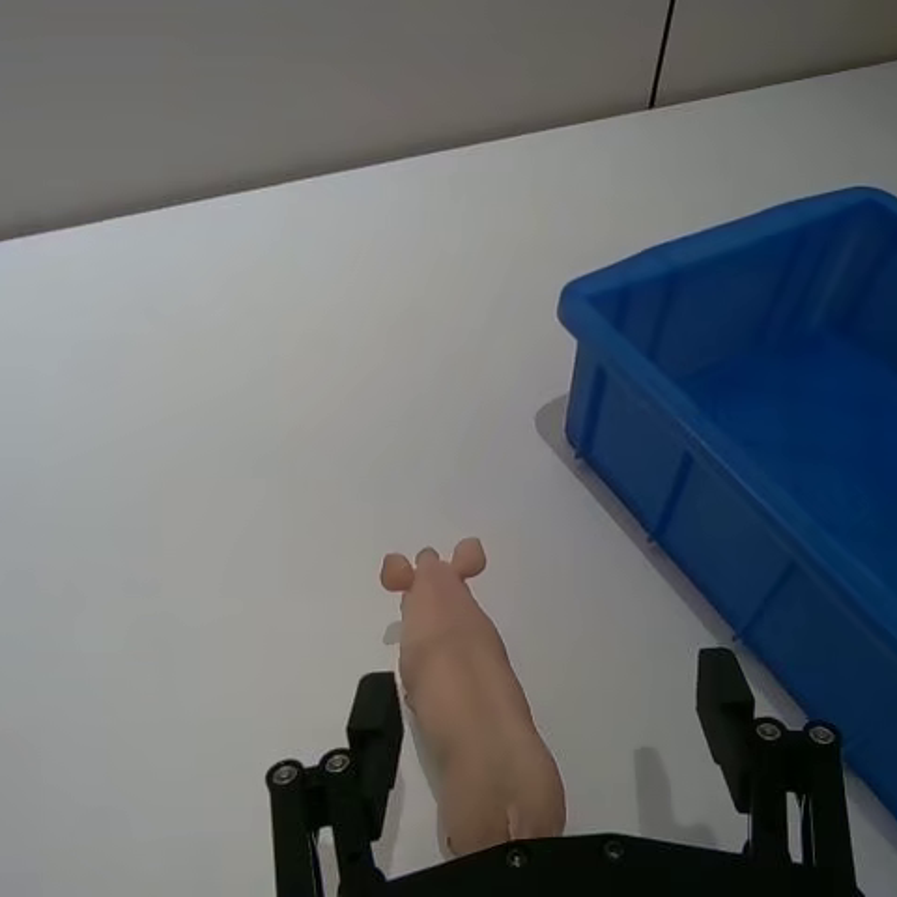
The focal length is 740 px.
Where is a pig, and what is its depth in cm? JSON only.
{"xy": [498, 795], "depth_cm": 17.4}
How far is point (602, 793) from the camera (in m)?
0.219
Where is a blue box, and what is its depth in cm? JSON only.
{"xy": [854, 425], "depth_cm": 32.2}
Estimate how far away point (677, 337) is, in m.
0.301
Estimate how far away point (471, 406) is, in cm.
31.5
